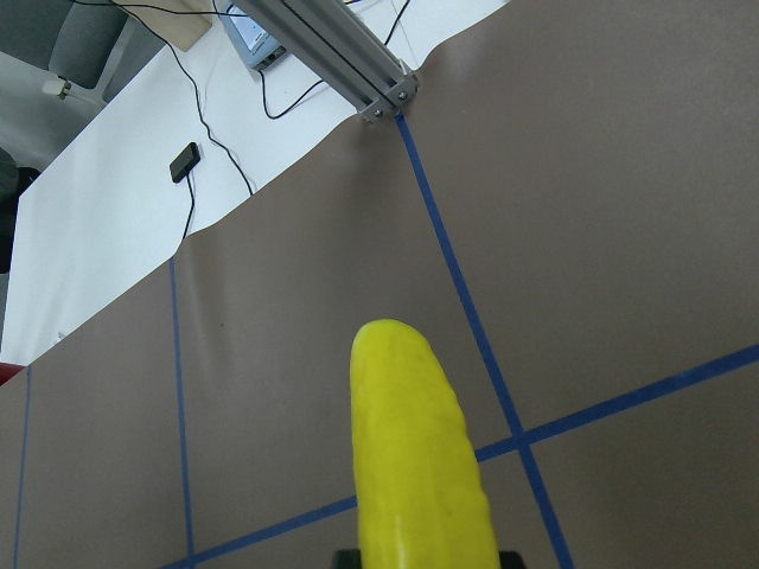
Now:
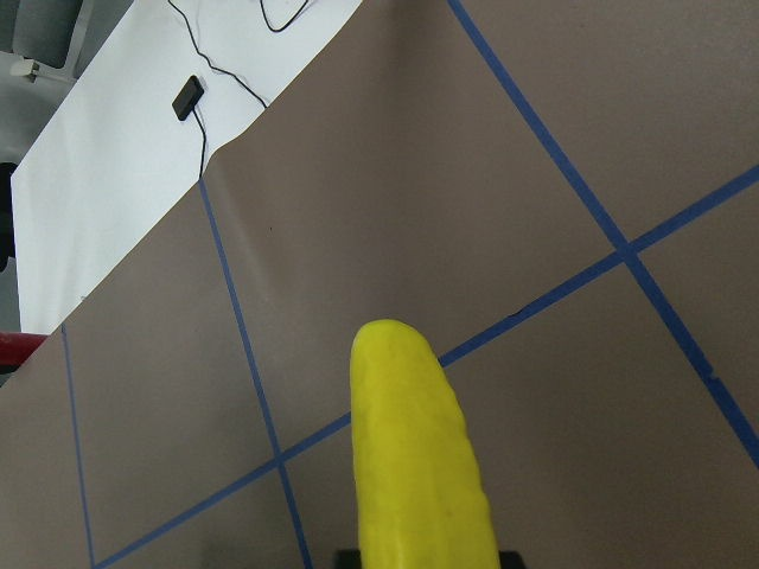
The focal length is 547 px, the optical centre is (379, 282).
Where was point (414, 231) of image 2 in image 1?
[343, 364]
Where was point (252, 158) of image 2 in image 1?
[218, 250]
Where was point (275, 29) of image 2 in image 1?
[271, 115]
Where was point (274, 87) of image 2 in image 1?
[261, 171]
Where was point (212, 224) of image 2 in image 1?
[174, 306]
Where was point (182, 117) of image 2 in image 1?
[176, 180]
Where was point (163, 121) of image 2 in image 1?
[159, 178]
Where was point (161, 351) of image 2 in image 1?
[109, 419]
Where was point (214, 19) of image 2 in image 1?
[220, 91]
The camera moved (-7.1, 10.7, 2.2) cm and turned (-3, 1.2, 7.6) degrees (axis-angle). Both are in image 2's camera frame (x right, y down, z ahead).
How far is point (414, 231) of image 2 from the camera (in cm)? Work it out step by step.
Match in image 1: (343, 364)
Lens distortion: small
Without the rotation = (343, 364) rotated by (3, -1.2, -7.6) degrees = (341, 340)
Parallax in y = 340 - 231 = 109 px
Pixels from centre = 340 - 282 = 58 px
Depth = (focal length * move down - pixels from centre * move ahead) / parallax = (547 * 10.7 - 58 * 2.2) / 109 = (5852.9 - 127.6) / 109 = 5725.3 / 109 = 52.5 cm
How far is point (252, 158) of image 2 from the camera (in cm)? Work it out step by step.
Match in image 1: (218, 250)
Lens distortion: small
Without the rotation = (218, 250) rotated by (3, -1.2, -7.6) degrees = (200, 244)
Parallax in y = 244 - 158 = 86 px
Pixels from centre = 244 - 282 = -38 px
Depth = (focal length * move down - pixels from centre * move ahead) / parallax = (547 * 10.7 - (-38) * 2.2) / 86 = (5852.9 - (-83.6)) / 86 = 5936.5 / 86 = 69.0 cm
